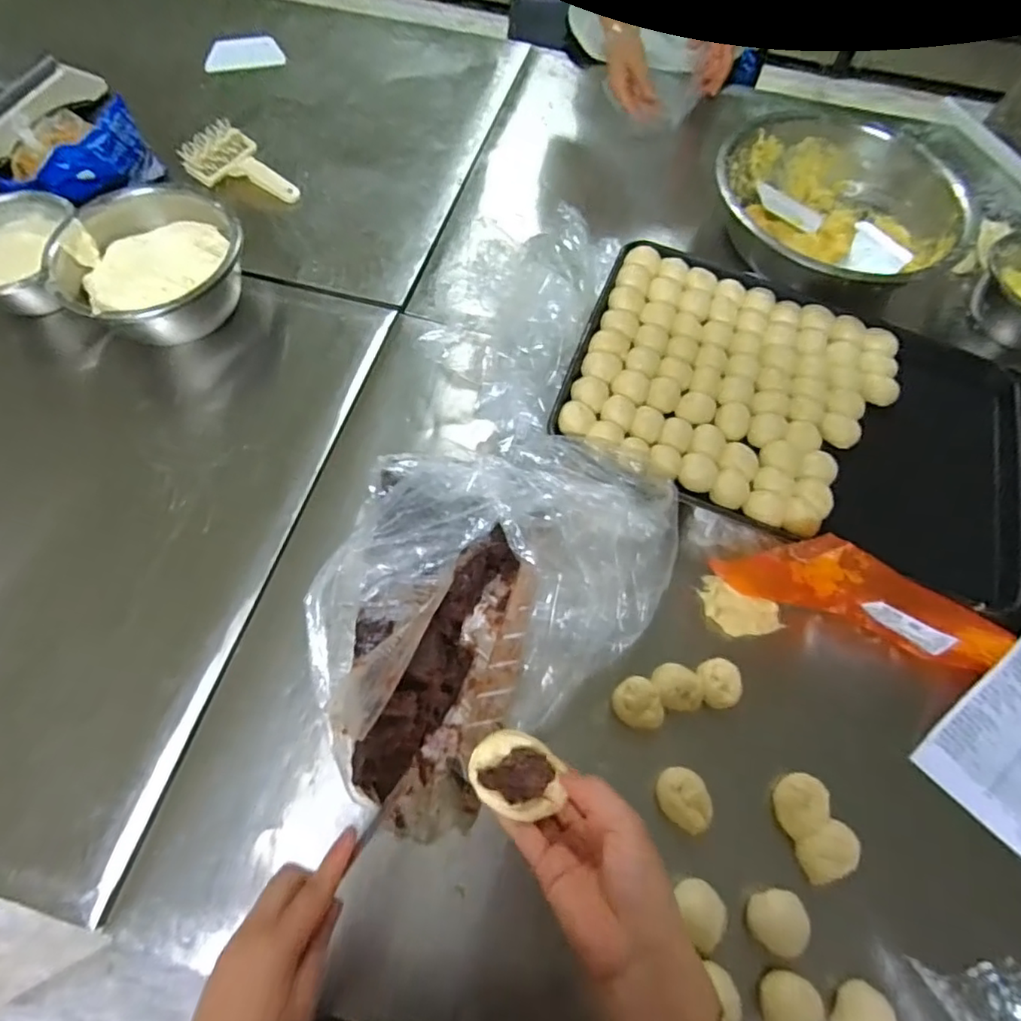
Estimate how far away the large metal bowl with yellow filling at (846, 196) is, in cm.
91.8
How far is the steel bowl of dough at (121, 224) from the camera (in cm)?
83.0
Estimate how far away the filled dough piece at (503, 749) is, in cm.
41.4
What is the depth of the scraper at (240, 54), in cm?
117.8
